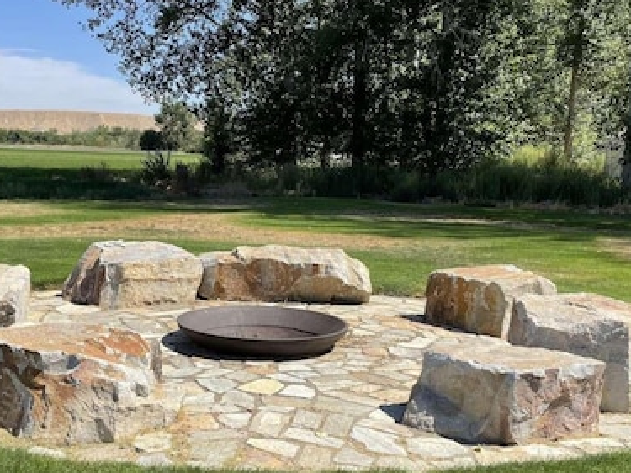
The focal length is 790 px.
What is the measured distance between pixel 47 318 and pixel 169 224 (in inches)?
297

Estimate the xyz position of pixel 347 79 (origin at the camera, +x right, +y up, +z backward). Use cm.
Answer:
(94, 466, -2410)

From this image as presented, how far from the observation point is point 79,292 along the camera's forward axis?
7467mm

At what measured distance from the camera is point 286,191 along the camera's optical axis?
75.0 ft

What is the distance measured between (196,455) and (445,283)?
374cm

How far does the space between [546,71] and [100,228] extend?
16.1 metres

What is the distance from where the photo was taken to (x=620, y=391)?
5.05m

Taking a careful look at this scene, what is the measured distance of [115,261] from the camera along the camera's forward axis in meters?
7.29

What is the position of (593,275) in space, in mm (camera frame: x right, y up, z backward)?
(3290, -469, -9574)

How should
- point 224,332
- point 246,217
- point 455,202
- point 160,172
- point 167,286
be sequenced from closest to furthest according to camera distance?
point 224,332, point 167,286, point 246,217, point 455,202, point 160,172

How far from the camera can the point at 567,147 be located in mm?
26803

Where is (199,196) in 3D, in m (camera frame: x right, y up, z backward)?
(-3.30, 1.14, -22.41)

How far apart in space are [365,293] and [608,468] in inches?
160

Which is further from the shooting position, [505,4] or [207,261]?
[505,4]

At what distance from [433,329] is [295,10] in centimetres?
1799

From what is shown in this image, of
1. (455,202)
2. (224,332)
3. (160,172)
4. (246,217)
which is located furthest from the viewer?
(160,172)

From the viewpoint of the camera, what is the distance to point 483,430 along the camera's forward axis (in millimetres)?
4367

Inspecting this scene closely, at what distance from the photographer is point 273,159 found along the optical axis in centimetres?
2488

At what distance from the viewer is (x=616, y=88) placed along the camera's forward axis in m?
27.9

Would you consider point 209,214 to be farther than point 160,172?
No

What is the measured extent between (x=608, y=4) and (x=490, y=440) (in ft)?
78.7

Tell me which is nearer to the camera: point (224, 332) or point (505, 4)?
point (224, 332)

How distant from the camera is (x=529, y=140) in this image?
25004mm
